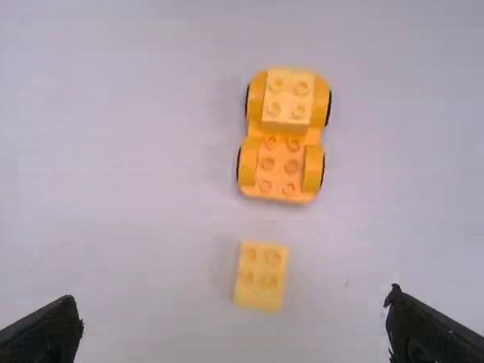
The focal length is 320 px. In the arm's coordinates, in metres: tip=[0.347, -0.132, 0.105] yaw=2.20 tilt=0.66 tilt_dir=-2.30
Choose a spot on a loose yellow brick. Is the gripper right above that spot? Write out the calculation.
Loose yellow brick: pixel (259, 276)
Spot straight below the gripper: (262, 282)
Error right in the image ≈ -0.002 m
Error up in the image ≈ 0.003 m
Image right, in the arm's axes = (cos(yaw), sin(yaw)) = (cos(2.20), sin(2.20)) = (-0.589, 0.808)
Image up, in the arm's axes = (-sin(yaw), cos(yaw)) = (-0.808, -0.589)
Move = error right × image right + error up × image up = -0.002 × (-0.589, 0.808) + 0.003 × (-0.808, -0.589) = (-0.001, -0.003) m
Goal = tip + move = (0.347, -0.132) + (-0.001, -0.003) = (0.346, -0.135) m
Distance to move = √((-0.001)² + (-0.003)²) = 0.003 m
Lined up (within 0.02 m)? 0.003 < 0.02, so yes
